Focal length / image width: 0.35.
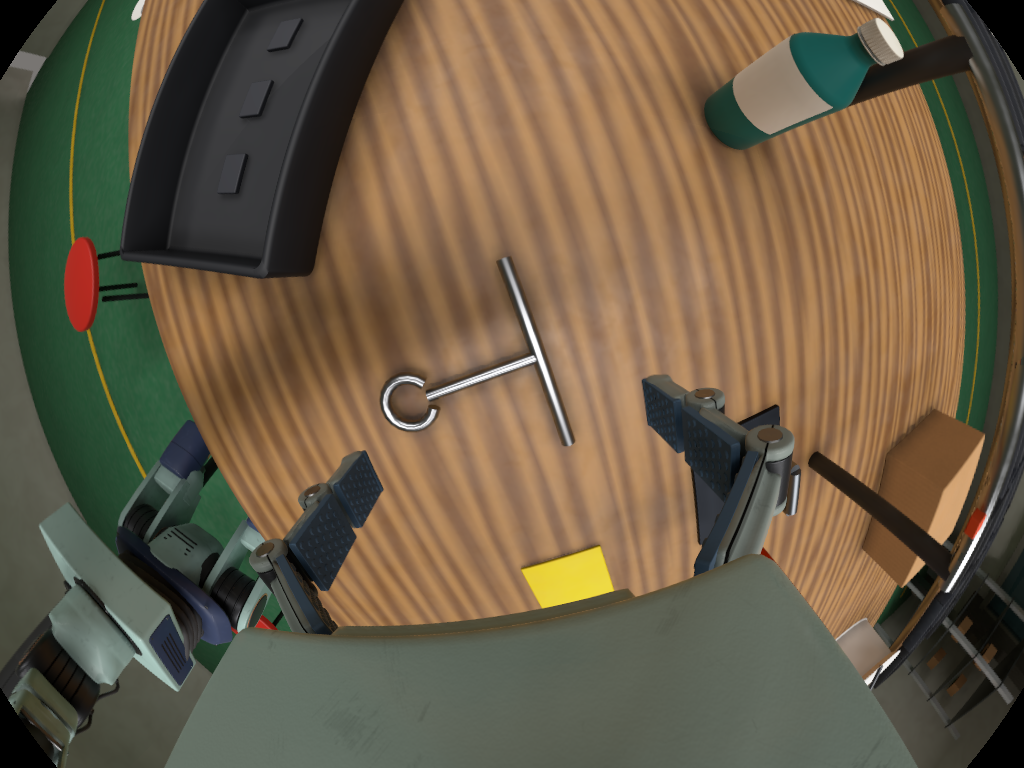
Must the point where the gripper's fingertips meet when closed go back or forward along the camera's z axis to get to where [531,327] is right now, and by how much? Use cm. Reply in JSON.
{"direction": "forward", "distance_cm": 13.2}

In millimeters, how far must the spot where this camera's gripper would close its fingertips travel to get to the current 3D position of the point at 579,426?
191

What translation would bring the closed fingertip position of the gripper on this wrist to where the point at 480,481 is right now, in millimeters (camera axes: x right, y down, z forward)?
(-29, 74, 193)

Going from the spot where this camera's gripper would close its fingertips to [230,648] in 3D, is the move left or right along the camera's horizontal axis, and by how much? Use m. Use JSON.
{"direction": "left", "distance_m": 0.047}

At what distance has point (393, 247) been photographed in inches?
11.56

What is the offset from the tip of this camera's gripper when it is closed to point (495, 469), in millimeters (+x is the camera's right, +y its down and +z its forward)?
(-13, 60, 189)

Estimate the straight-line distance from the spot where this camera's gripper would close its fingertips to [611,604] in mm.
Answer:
129

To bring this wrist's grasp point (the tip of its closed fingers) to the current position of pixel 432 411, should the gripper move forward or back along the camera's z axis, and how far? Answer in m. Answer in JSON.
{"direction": "forward", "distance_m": 0.153}

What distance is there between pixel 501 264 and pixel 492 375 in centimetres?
9.6

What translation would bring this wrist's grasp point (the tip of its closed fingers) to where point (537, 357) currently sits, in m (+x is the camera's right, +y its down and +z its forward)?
(0.025, -0.049, 0.140)

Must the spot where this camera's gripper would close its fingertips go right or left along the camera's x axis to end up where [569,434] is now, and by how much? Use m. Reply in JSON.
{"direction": "right", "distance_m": 0.057}

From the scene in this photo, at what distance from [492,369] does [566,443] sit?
3.89 inches

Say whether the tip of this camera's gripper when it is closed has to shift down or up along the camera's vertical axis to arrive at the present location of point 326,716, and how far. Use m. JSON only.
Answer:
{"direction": "down", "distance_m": 0.016}

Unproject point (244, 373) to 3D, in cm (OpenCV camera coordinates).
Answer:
(-29.9, -1.2, 32.3)

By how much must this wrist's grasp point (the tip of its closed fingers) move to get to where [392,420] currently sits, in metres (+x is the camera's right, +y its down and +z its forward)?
(-0.109, 0.008, 0.155)

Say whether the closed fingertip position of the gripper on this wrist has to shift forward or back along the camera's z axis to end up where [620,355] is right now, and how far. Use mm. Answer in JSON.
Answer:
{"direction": "forward", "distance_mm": 157}

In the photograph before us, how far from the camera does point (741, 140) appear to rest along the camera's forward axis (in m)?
0.24

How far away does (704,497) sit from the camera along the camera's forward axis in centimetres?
36.8

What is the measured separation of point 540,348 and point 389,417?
0.15 m

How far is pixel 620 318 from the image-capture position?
31.6 cm
